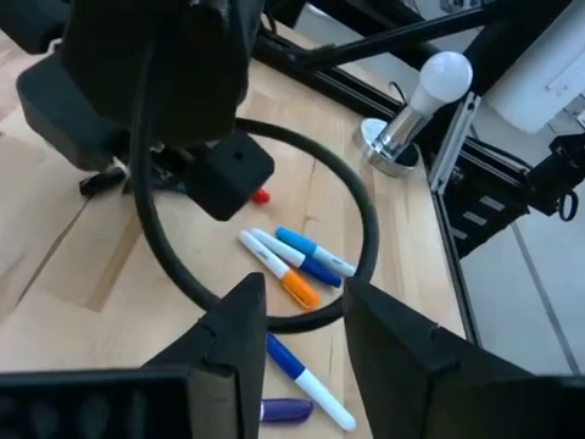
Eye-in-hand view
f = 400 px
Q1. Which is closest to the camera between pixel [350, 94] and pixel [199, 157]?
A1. pixel [199, 157]

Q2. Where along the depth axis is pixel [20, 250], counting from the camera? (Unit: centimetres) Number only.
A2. 23.9

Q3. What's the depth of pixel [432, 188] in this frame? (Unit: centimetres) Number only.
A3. 55.9

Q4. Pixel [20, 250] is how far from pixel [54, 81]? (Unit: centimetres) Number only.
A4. 11.9

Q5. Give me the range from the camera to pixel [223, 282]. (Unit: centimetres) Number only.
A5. 29.8

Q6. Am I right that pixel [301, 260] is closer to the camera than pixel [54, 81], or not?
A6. No.

